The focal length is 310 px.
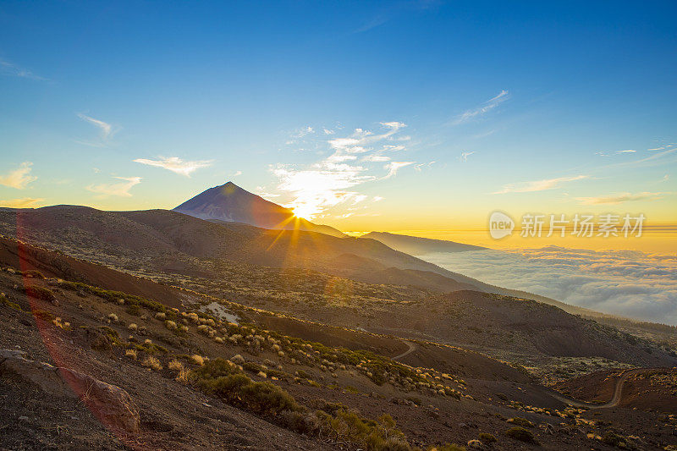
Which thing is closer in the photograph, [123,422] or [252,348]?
[123,422]

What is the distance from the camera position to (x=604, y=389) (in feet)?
113

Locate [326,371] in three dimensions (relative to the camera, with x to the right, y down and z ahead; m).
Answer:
(-0.79, 9.37, 20.03)

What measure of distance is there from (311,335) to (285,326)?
9.18ft

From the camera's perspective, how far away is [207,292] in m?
51.2

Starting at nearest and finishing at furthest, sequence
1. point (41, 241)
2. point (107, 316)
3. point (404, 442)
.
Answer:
point (404, 442), point (107, 316), point (41, 241)

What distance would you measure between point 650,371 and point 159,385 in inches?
2047

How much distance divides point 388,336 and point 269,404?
3675cm

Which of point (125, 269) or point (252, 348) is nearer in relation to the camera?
point (252, 348)

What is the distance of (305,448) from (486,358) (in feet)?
138

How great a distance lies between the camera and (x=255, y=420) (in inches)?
355

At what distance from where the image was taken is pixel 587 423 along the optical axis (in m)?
24.0

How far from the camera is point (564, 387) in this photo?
123ft

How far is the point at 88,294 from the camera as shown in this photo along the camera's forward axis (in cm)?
1800

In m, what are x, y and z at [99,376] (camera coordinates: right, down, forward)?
(-6.12, 3.86, 7.97)

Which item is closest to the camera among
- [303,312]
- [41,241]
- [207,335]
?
[207,335]

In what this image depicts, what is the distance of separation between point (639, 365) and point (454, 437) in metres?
63.7

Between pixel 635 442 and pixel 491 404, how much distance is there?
880 centimetres

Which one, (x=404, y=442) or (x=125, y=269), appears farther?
(x=125, y=269)

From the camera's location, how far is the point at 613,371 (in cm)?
4031

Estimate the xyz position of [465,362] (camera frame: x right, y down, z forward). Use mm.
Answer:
(15772, 16977, 38531)

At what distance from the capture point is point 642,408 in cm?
2862

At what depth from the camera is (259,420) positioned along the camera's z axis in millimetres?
9125
